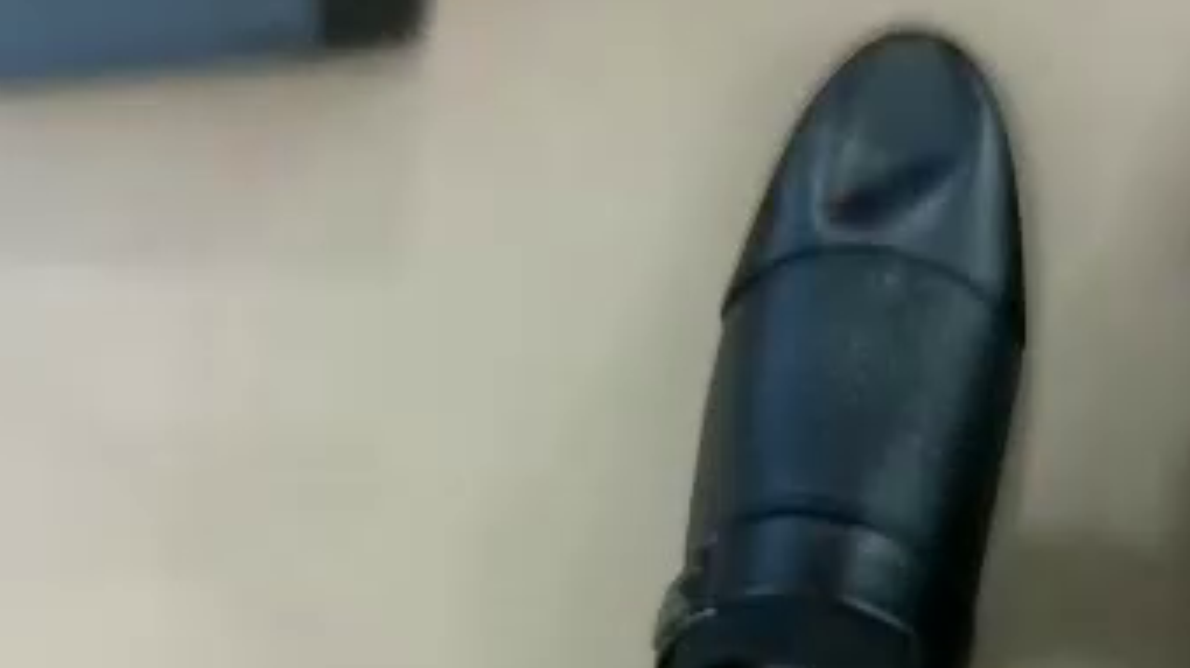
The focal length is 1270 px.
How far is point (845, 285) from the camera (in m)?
0.32
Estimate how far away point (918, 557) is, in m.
0.30
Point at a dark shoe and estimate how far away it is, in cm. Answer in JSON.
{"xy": [817, 624], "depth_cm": 28.0}
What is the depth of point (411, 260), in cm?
40.2
